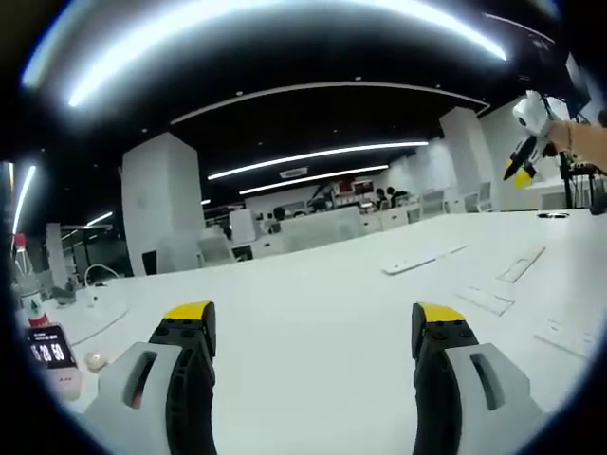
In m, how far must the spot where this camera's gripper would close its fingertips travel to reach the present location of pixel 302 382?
0.12

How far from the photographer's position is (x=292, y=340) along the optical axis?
0.24 meters

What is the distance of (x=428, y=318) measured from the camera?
81mm

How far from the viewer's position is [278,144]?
3.98 metres

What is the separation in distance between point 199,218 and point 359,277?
342.2 cm

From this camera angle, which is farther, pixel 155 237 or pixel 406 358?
pixel 155 237

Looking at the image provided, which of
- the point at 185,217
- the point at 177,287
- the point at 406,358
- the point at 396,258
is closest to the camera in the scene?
the point at 406,358

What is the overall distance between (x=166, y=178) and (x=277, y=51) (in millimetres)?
2338

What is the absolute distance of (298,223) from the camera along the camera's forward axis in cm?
113.9

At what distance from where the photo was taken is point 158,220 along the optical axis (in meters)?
2.31

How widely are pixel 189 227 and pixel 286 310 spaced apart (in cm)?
308.5

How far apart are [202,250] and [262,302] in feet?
7.26

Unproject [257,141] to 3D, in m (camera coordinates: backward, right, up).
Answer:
(-3.722, -1.085, 1.638)

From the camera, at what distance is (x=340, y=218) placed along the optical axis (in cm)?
113.2

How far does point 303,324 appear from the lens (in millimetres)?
291

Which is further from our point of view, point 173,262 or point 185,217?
point 185,217

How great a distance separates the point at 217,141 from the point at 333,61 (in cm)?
255.4

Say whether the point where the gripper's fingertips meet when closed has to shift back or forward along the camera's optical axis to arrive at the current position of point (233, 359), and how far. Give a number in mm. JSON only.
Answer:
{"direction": "forward", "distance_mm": 82}

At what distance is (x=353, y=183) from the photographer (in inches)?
190.97

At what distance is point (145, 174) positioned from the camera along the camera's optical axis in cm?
229.3

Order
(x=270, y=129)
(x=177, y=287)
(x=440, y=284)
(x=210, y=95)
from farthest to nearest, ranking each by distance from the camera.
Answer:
1. (x=270, y=129)
2. (x=210, y=95)
3. (x=177, y=287)
4. (x=440, y=284)

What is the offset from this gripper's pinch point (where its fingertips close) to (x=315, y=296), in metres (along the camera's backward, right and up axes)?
(-0.286, 0.011, -0.106)

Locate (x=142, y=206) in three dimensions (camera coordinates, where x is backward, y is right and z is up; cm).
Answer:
(-225.6, -257.4, 25.6)

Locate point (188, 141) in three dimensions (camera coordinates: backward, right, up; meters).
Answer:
(-3.017, -2.297, 1.517)

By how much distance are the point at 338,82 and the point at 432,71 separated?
1.64m

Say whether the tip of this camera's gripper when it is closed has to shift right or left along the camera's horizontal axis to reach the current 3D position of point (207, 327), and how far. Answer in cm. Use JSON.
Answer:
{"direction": "left", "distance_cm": 5.2}

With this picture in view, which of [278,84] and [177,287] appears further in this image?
[278,84]
